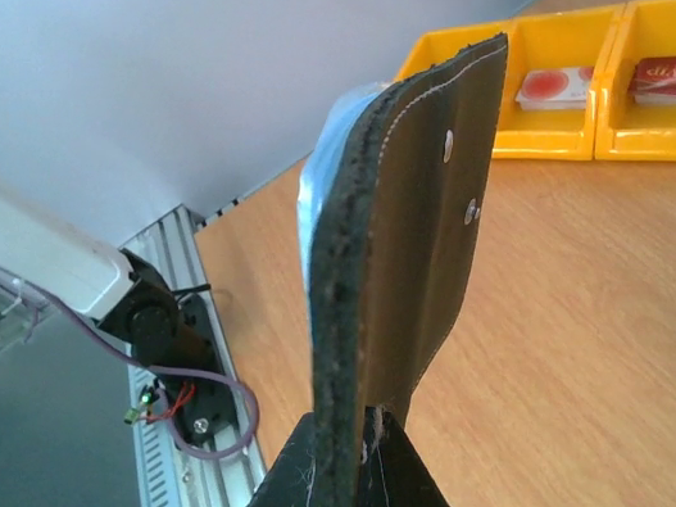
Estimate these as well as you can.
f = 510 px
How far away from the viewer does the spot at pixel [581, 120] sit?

550 millimetres

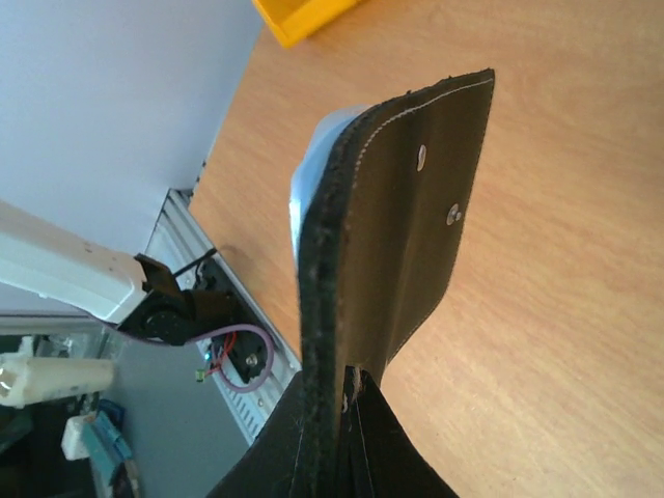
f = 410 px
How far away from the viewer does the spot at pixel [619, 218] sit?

262 millimetres

